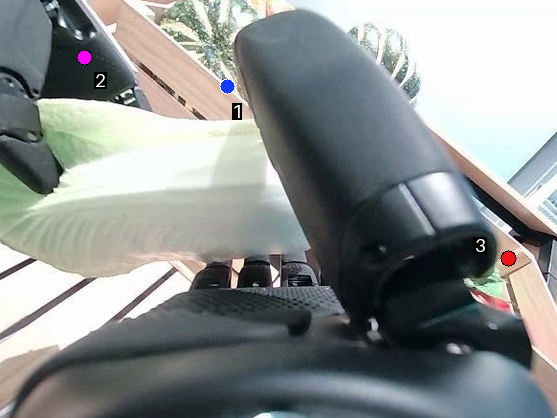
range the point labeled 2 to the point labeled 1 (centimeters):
25
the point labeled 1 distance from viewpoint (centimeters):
43
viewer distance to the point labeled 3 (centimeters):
66
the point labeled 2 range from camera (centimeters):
20
